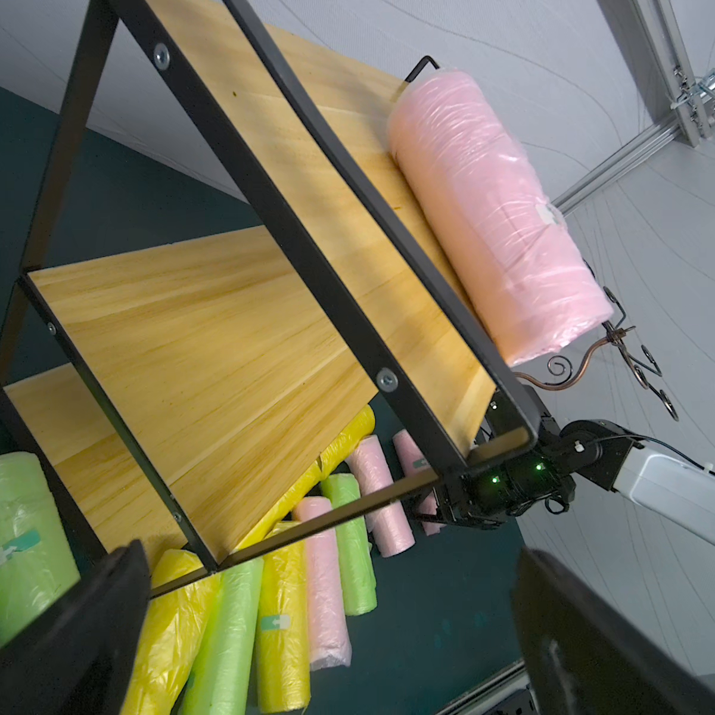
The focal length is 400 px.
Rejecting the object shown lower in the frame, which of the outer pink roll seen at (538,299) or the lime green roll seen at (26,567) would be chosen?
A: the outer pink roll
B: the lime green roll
A
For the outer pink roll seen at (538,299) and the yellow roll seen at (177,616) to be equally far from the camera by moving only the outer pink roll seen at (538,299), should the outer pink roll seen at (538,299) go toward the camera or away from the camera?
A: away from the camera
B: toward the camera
A
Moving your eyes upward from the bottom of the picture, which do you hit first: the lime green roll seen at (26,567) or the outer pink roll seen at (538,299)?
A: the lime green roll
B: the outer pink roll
A
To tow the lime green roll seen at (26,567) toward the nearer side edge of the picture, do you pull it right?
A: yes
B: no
B
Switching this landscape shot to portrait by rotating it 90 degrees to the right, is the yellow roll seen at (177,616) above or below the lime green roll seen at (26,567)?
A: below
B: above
A
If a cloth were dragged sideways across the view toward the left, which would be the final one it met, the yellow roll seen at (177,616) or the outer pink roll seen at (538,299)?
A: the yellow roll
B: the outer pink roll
A
